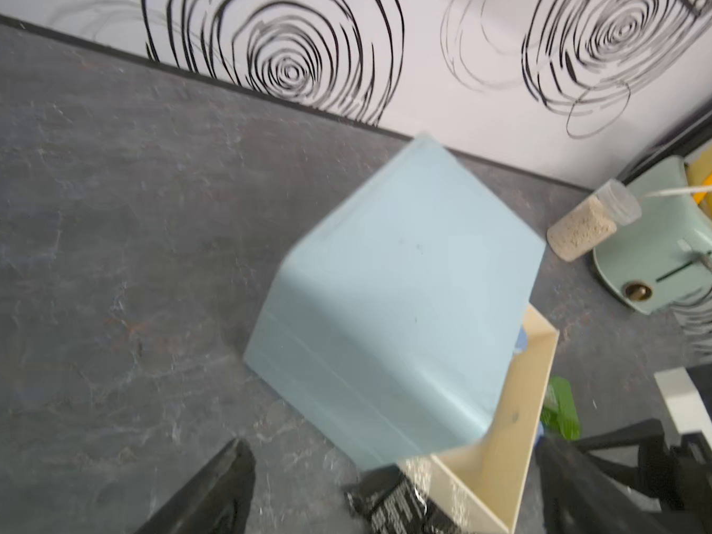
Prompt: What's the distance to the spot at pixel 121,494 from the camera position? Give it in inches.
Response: ~9.8in

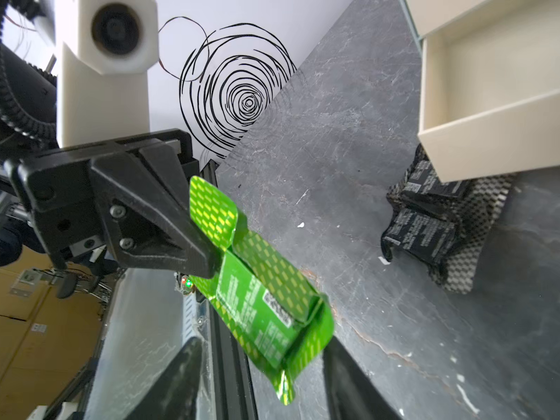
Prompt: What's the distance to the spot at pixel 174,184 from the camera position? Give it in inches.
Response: ~4.8in

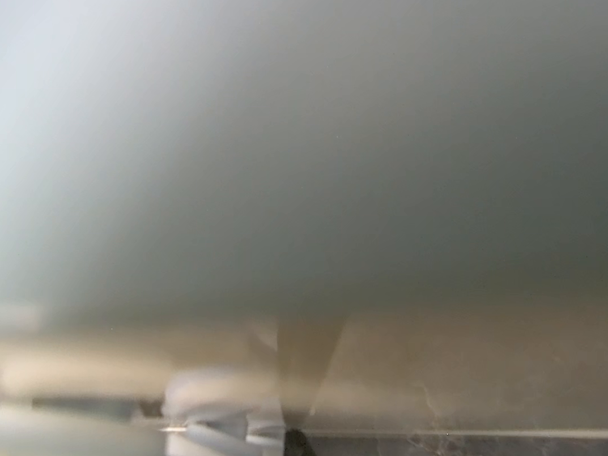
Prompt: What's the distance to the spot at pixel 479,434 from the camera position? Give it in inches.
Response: ~6.1in

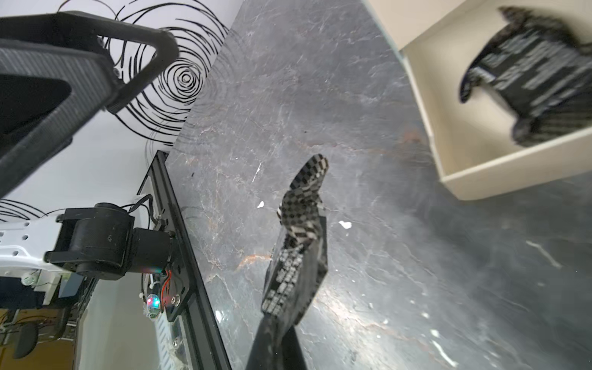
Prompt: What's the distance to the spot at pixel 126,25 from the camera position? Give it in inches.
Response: ~6.2in

